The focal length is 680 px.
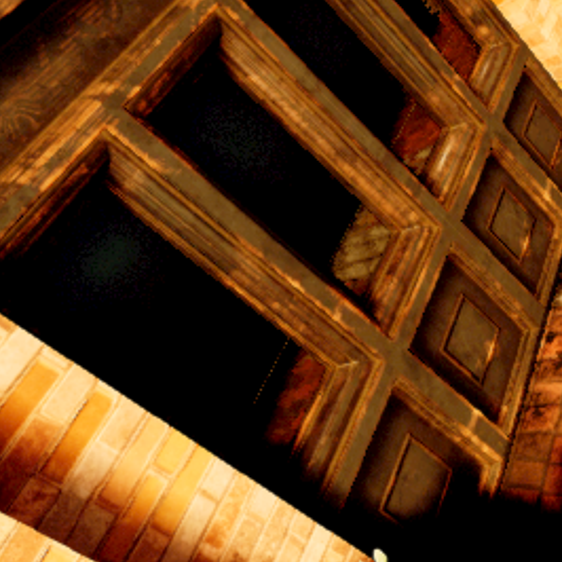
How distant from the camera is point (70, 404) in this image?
2.05 metres

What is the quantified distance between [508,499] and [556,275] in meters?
1.27

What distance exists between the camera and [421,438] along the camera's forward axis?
296 cm

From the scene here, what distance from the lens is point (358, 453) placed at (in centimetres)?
270

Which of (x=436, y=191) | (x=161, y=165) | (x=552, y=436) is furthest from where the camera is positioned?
(x=436, y=191)

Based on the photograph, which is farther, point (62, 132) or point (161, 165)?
point (161, 165)

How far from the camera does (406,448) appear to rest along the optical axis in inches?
114

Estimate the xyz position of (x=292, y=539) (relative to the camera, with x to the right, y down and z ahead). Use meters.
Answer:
(0.06, 0.82, 2.35)

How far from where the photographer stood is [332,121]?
2.89 metres

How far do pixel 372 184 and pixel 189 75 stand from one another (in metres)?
0.94

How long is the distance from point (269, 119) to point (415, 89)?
0.92 m

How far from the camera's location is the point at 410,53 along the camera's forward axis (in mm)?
3267

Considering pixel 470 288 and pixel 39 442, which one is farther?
pixel 470 288

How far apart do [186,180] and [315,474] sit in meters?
1.18

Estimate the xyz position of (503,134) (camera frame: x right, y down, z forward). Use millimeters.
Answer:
(1230, -811, 3518)

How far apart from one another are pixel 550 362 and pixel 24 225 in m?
2.37

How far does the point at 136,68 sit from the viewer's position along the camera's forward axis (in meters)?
2.42

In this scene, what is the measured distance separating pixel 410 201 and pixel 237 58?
1.02m

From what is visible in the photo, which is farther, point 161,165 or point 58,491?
point 161,165

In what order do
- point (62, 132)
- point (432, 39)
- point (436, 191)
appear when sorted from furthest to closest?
1. point (432, 39)
2. point (436, 191)
3. point (62, 132)

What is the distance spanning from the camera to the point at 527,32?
12.2ft

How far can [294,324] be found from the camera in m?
2.74

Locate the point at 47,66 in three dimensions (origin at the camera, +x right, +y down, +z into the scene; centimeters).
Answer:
(-76, -73, 233)
